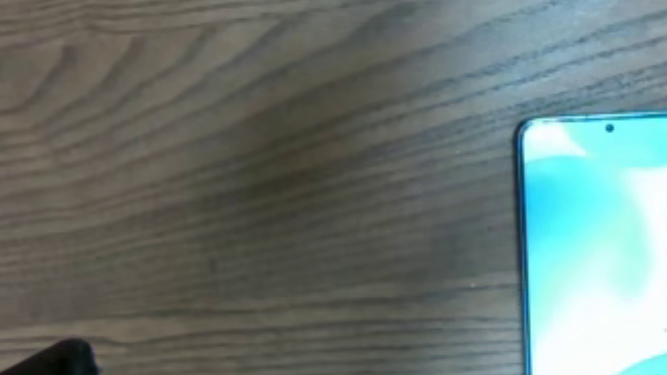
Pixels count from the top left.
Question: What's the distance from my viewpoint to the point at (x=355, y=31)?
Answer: Approx. 27.6cm

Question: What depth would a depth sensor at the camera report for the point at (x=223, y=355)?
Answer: Approx. 31.1cm

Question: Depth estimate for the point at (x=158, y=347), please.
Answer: Approx. 31.5cm

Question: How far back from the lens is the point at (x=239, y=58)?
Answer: Approx. 28.6cm

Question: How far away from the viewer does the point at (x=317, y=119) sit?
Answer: Approx. 28.5cm

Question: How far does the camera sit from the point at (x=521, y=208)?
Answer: Approx. 27.1cm

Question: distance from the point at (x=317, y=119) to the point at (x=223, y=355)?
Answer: Approx. 11.5cm

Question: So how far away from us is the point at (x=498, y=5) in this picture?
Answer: Approx. 26.4cm

